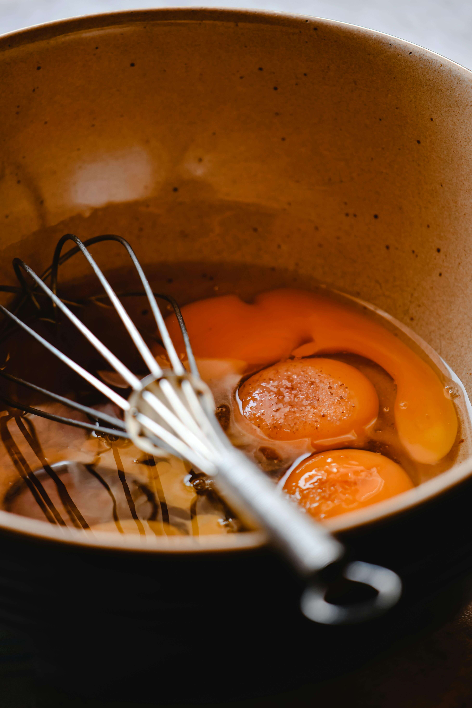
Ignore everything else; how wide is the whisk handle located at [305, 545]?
1.1 cm

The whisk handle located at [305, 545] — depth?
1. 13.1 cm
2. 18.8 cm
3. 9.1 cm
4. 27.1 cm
2

